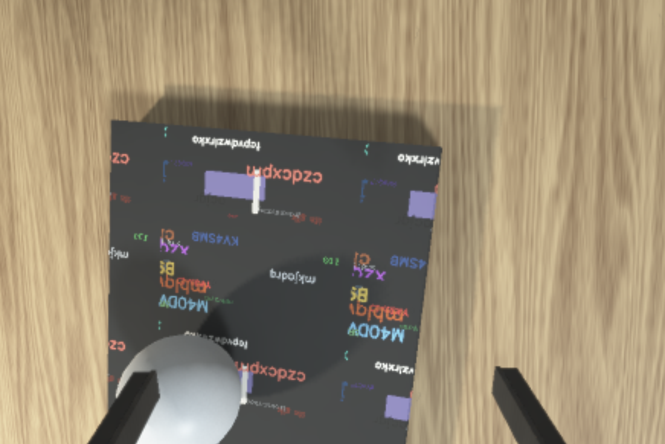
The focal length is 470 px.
[INFO] the ball at 186,395 fingertip range: 8.6 cm
[INFO] the surface at 626,214 position wrt fingertips: 14.2 cm to the right; 2.5 cm up; 8.9 cm forward
[INFO] the book at 281,302 lateral displacement relative to the gripper: 2.3 cm to the left
